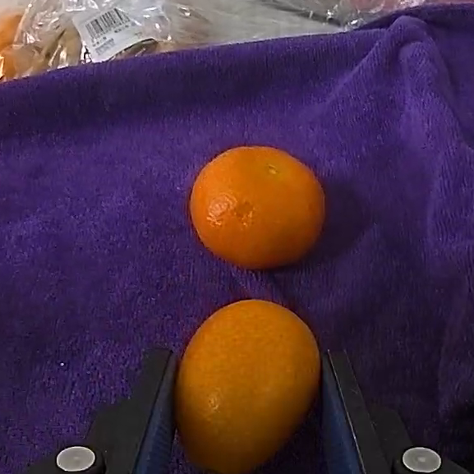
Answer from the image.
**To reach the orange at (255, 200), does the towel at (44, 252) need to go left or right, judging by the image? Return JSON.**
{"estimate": "right"}

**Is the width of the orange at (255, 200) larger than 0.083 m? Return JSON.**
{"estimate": false}

